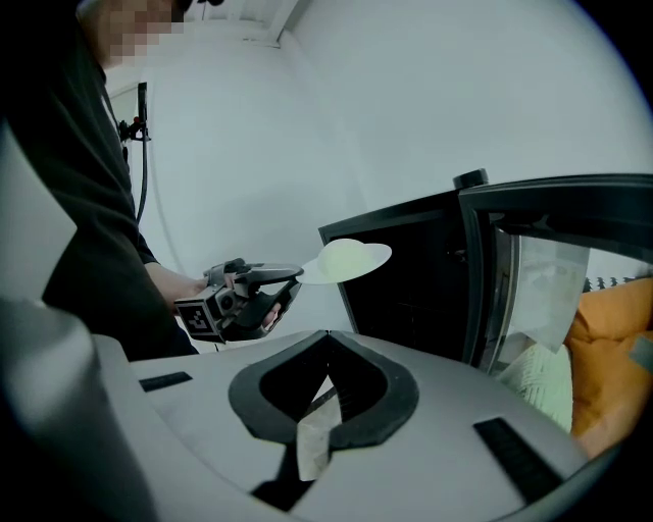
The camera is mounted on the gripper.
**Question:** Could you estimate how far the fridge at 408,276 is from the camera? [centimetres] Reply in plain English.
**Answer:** 50.4 centimeters or so.

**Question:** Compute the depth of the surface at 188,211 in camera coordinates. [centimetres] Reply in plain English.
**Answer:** Its depth is about 49.4 centimeters.

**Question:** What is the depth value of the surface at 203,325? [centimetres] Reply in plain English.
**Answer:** Roughly 16.6 centimeters.

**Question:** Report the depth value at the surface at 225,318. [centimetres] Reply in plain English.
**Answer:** Estimated at 17.8 centimeters.

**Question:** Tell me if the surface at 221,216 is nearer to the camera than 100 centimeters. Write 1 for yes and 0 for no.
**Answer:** 1

